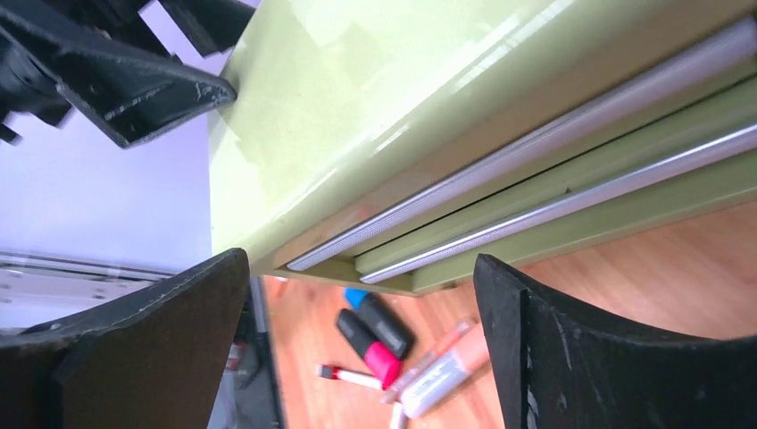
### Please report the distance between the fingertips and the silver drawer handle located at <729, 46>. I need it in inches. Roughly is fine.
5 inches

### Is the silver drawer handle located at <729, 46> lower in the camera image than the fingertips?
no

